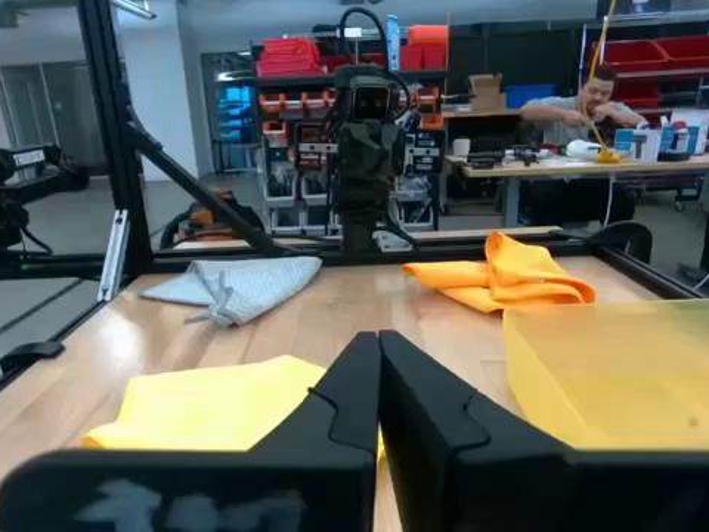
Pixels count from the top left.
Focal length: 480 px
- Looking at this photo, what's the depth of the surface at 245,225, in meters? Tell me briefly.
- It's 0.74 m away.
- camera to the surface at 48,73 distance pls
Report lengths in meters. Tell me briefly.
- Maybe 4.29 m.
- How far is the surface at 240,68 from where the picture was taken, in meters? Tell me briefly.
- About 4.68 m from the camera.
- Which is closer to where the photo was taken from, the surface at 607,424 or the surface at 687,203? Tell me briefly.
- The surface at 607,424, it seems.
